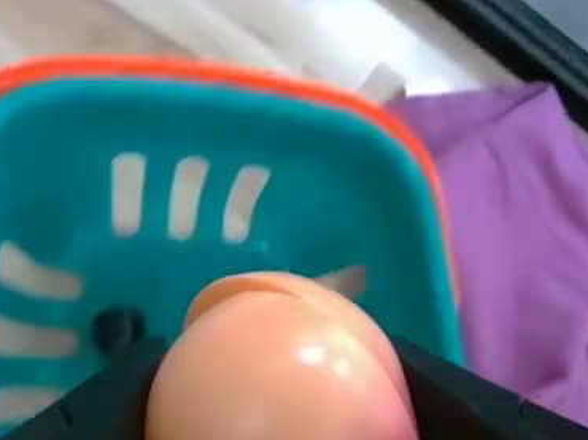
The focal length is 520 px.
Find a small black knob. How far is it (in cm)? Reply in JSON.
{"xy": [119, 328], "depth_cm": 23.2}
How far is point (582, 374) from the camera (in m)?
0.279
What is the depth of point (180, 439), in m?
0.078
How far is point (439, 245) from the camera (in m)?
0.176
